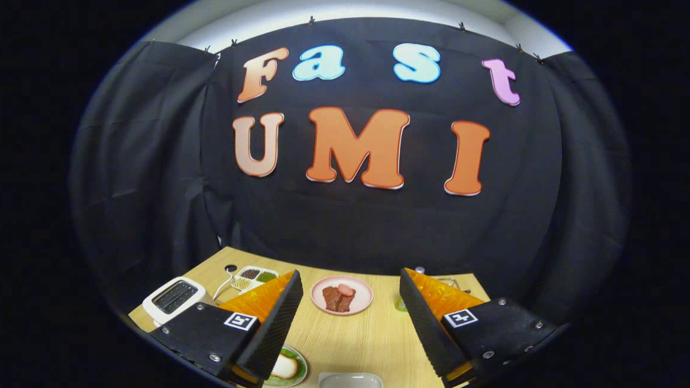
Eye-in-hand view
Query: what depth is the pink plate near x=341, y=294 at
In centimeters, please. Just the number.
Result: 51.7
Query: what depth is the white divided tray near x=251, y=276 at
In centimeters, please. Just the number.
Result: 59.2
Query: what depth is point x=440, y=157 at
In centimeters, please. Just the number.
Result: 60.6
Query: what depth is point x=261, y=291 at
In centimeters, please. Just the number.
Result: 10.8
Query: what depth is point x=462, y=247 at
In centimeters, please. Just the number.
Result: 64.4
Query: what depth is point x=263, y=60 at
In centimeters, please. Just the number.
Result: 70.3
